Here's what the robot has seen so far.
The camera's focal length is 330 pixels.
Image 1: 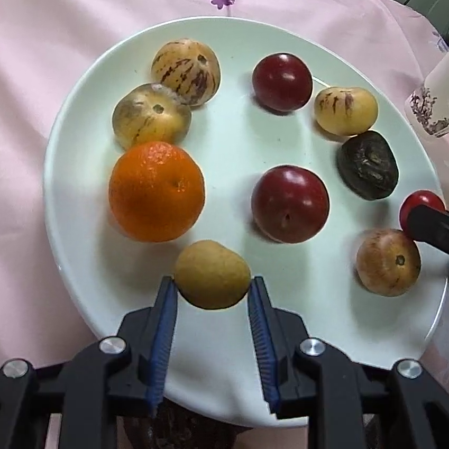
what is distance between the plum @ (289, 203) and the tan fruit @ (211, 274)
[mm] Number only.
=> 61
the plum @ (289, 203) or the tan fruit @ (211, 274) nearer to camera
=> tan fruit
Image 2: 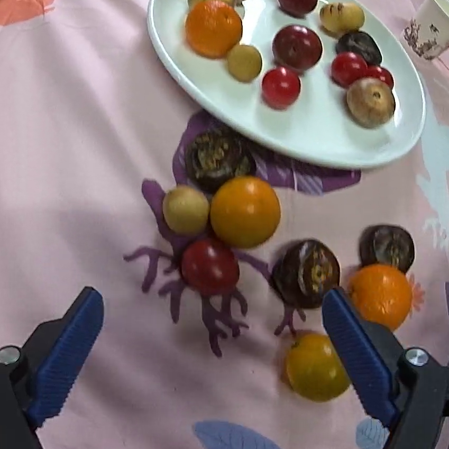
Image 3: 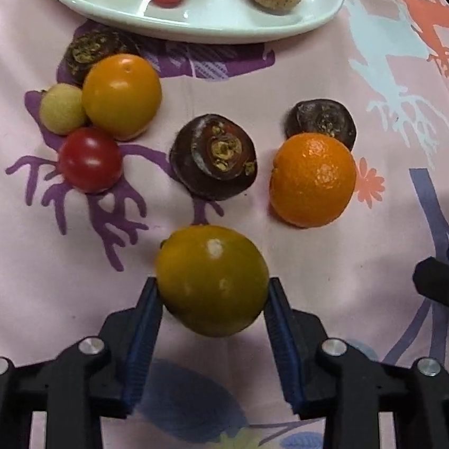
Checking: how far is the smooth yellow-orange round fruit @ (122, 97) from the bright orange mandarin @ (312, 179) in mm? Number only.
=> 93
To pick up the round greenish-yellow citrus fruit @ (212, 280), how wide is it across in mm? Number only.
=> 38
